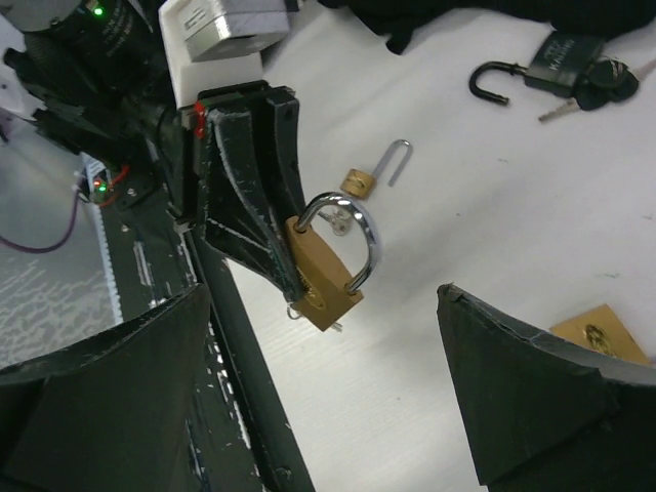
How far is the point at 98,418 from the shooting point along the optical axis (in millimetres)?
76

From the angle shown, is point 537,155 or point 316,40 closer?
point 537,155

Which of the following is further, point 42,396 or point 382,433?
point 382,433

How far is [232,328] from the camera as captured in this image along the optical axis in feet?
1.485

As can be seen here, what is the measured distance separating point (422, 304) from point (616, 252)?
16.3 centimetres

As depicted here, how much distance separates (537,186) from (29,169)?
79.1 centimetres

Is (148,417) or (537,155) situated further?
(537,155)

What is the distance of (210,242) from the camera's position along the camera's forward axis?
0.886ft

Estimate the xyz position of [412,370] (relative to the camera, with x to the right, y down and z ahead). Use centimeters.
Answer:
(7.5, 11.0, 35.5)

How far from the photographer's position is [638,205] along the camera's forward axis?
328 millimetres

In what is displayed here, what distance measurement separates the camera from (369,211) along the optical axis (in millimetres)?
421

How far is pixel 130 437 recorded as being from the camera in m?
0.088

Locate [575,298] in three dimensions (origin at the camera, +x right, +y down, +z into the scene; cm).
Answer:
(20.3, 4.2, 32.4)

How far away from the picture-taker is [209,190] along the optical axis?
242mm

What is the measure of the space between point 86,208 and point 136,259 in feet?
0.505

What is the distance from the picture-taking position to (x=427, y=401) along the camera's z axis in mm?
342

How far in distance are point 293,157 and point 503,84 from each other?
0.278 metres

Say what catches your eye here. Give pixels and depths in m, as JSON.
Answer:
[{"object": "held padlock", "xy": [326, 269], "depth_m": 0.238}, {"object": "black padlock", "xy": [559, 59], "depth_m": 0.368}]
